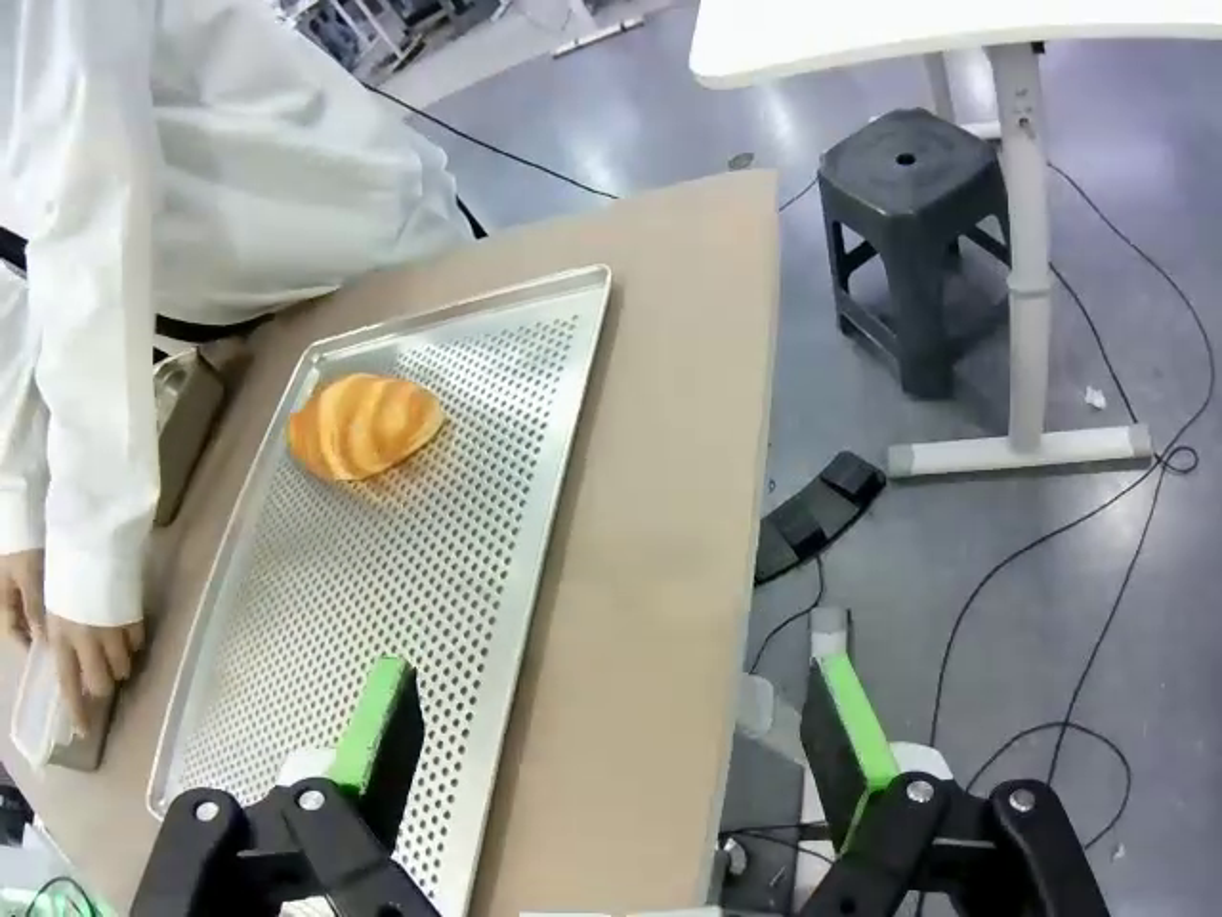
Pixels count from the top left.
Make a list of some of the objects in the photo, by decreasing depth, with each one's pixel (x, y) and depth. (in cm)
black plastic stool: [907, 186], 98.6 cm
white table: [736, 42], 53.2 cm
golden bread roll: [356, 426], 41.1 cm
perforated metal tray: [438, 562], 37.6 cm

